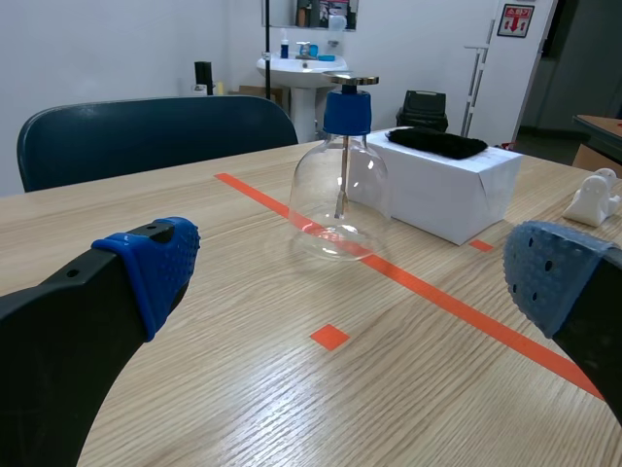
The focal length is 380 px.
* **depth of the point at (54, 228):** 37 centimeters
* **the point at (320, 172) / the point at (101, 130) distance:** 39 centimeters
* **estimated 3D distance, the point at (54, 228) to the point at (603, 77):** 504 centimeters
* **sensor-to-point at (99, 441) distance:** 19 centimeters
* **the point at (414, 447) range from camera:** 19 centimeters
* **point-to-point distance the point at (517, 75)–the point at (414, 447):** 283 centimeters
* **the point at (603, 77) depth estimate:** 388 centimeters
